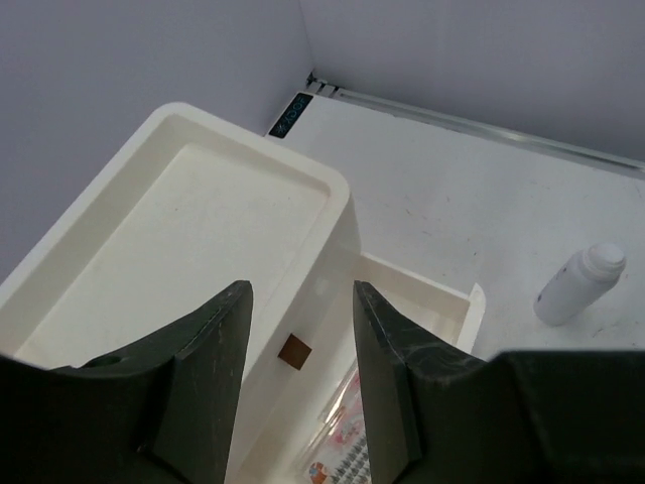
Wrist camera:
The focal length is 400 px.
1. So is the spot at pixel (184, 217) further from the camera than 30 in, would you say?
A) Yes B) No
B
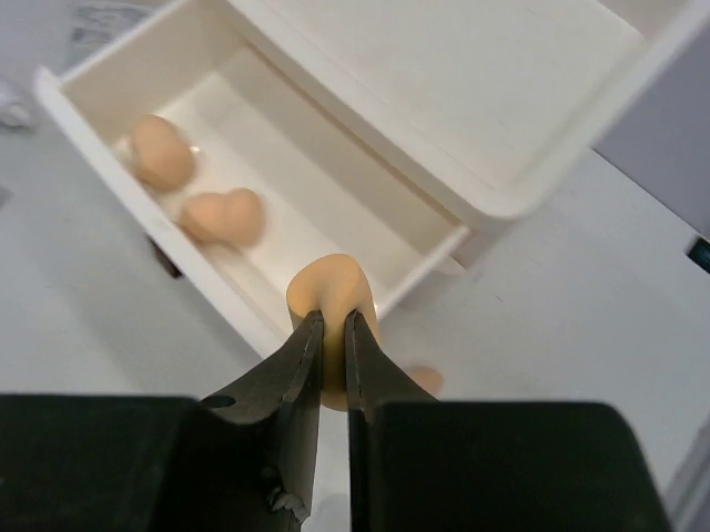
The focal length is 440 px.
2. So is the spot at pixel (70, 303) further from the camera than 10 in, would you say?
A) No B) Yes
B
